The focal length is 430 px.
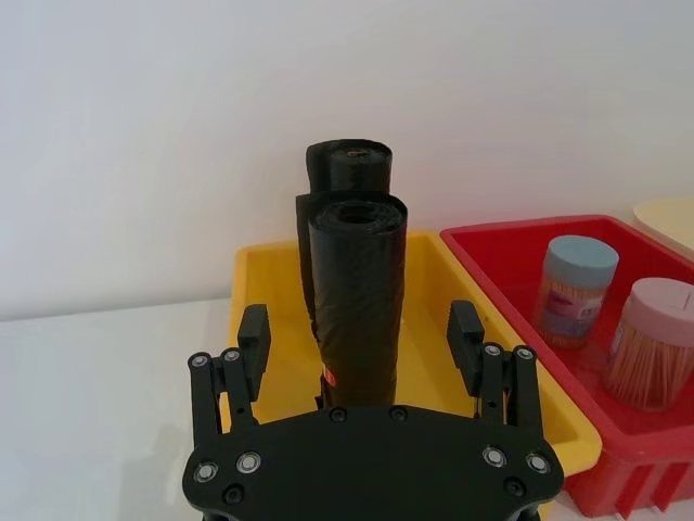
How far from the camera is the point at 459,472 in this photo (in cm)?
10.1

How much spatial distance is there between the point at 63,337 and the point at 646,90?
1.955 feet

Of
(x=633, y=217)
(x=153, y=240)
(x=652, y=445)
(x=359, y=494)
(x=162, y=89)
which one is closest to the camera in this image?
(x=359, y=494)

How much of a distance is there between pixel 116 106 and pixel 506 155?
346 mm

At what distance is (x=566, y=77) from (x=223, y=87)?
31.0 cm

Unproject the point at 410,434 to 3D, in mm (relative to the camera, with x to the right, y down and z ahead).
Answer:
(17, 45, 111)

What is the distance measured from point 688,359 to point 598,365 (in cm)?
7.3

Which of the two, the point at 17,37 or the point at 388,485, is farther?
the point at 17,37

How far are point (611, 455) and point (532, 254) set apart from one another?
0.888ft

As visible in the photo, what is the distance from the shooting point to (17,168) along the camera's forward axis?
1.054 feet

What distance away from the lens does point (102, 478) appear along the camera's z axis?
25.6 centimetres

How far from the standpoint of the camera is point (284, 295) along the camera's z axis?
0.390 meters

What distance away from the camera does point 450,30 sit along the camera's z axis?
13.76 inches

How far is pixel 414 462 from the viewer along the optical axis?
10.4 cm

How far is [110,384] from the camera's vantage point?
320mm

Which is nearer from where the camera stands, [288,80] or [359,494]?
[359,494]

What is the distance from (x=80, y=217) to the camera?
35.1 centimetres

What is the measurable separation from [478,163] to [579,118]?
0.112 meters

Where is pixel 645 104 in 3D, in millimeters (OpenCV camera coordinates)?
(305, -160, 430)

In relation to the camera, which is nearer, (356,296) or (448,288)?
(356,296)

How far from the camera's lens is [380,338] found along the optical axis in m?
0.215

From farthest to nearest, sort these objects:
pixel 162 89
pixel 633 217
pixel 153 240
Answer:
pixel 633 217 > pixel 153 240 > pixel 162 89

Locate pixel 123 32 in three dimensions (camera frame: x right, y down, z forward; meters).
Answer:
(-0.157, -0.161, 0.297)
